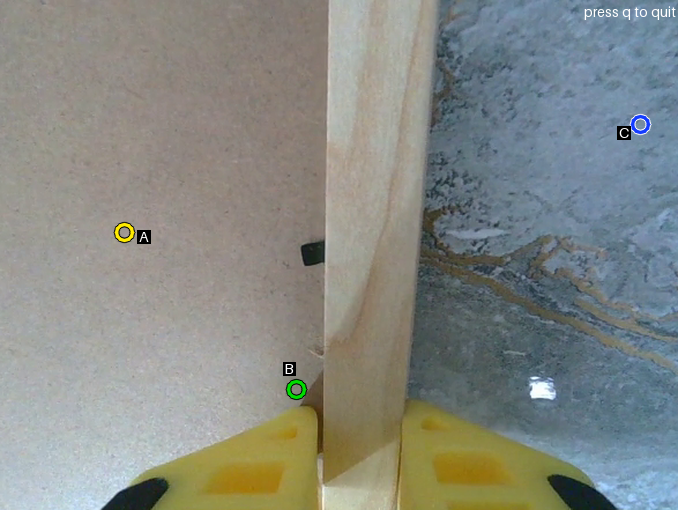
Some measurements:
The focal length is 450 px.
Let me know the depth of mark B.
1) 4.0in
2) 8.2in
1)
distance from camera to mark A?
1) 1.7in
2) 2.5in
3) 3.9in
3)
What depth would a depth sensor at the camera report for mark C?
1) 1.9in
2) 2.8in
2)
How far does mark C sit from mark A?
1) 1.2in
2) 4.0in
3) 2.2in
2)
